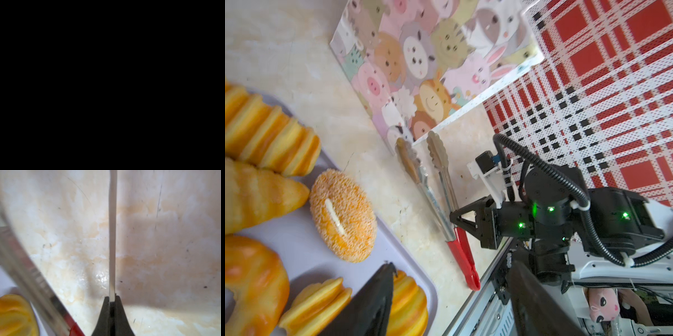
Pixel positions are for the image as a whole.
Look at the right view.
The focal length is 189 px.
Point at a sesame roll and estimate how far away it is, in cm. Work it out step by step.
Position in the image: (342, 215)
Endpoints: (321, 174), (366, 257)
Apparent span = √((366 - 321)² + (257 - 174)²) = 94 px
Real span ≈ 11.1 cm
Distance = focal length · real span / apparent span = 189 · 11.1 / 94 = 22.3 cm
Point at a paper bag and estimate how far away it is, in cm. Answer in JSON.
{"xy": [421, 58], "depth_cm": 26.1}
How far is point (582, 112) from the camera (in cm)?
60.6
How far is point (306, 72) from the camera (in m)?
0.283
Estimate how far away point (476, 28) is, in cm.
21.9
